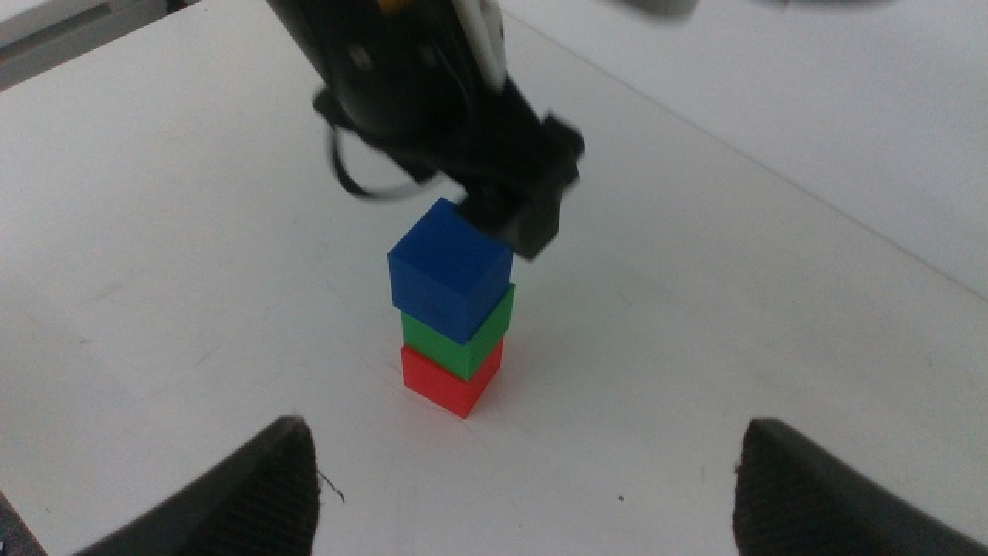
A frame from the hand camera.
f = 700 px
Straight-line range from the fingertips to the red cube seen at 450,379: 32.6 cm.
